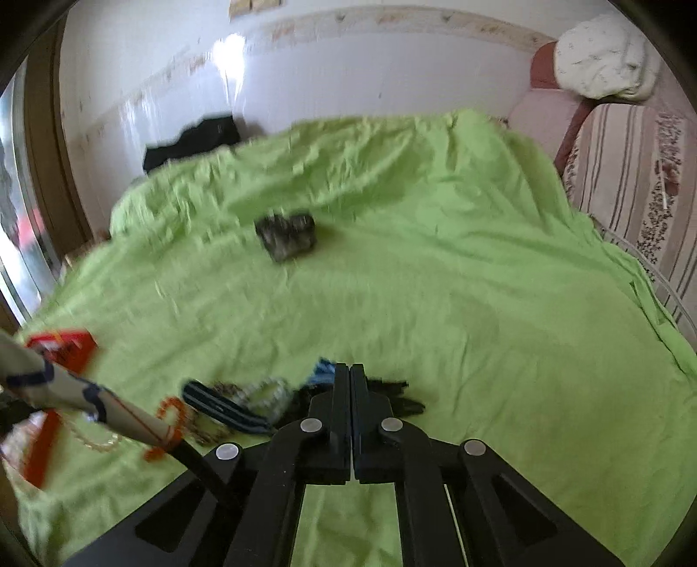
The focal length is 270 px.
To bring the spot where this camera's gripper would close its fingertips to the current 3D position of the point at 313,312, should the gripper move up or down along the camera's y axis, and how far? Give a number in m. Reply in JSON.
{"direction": "up", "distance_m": 0.024}

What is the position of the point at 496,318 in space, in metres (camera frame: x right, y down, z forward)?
(0.155, 0.017, 0.240)

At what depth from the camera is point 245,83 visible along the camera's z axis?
0.565 m

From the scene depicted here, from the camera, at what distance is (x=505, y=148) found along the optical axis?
333mm

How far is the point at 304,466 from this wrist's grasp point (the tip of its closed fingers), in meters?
0.067

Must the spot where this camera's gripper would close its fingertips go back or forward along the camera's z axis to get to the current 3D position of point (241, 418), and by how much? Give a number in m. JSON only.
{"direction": "forward", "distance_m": 0.042}

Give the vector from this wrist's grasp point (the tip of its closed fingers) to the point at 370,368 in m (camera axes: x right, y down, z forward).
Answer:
(0.021, 0.021, 0.096)

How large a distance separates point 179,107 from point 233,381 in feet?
3.063

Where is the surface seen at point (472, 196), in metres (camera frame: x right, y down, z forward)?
(0.189, -0.153, 0.339)

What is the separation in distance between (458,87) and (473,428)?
2.700 ft

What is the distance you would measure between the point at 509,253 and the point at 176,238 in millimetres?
626

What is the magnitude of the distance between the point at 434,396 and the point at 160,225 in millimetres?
618

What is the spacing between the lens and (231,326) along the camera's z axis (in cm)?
28.5

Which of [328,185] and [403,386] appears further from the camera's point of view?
[328,185]

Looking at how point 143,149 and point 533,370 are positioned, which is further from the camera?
point 143,149

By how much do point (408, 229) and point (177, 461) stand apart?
1.368 ft

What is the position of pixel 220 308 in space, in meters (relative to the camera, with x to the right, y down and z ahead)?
(-0.156, 0.009, 0.314)

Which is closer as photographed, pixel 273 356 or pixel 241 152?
pixel 273 356

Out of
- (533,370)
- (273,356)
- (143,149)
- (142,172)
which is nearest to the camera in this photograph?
(533,370)

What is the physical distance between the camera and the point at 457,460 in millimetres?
64

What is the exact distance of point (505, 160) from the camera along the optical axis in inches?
13.18

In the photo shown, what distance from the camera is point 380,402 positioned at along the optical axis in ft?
0.305

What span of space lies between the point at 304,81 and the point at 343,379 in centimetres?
81.0

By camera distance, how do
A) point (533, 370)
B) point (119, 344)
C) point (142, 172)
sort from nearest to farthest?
point (533, 370) → point (119, 344) → point (142, 172)

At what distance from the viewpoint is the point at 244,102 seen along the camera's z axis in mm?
605

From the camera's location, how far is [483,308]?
254mm

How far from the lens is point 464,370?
203 mm
